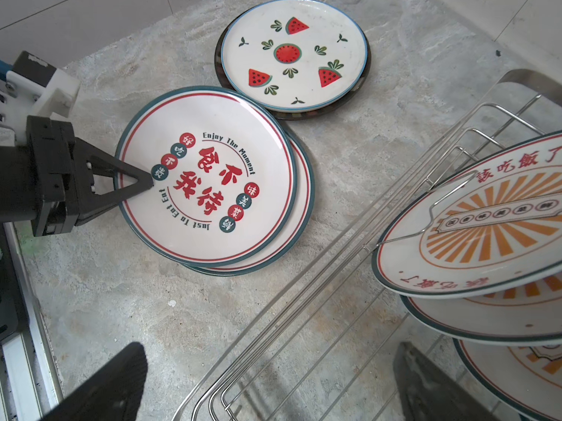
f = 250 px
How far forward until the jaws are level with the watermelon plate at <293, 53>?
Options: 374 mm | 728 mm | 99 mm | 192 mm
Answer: 374 mm
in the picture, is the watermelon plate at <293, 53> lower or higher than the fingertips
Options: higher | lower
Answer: higher
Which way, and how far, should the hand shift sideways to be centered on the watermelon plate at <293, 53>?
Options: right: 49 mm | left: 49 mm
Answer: right: 49 mm
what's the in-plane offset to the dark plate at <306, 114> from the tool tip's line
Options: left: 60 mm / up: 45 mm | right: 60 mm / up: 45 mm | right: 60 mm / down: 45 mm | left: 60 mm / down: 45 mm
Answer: right: 60 mm / up: 45 mm
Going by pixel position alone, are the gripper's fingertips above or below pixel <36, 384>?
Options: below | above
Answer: above
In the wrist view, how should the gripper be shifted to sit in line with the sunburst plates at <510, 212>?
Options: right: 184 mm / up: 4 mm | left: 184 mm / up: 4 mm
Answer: right: 184 mm / up: 4 mm
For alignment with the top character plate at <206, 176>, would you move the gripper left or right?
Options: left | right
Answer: left
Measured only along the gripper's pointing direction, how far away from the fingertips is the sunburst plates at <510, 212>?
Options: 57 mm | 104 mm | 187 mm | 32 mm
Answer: 104 mm
